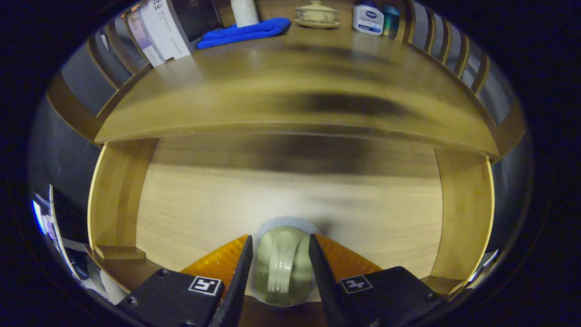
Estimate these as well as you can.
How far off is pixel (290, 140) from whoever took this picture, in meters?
0.227 meters.
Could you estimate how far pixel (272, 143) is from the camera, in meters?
0.226 meters.
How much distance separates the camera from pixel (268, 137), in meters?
0.231 meters.
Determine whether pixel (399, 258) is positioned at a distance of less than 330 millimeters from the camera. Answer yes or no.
Yes.
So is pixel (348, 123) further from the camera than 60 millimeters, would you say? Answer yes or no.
Yes.
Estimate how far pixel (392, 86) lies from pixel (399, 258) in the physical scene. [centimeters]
22.1 centimeters.
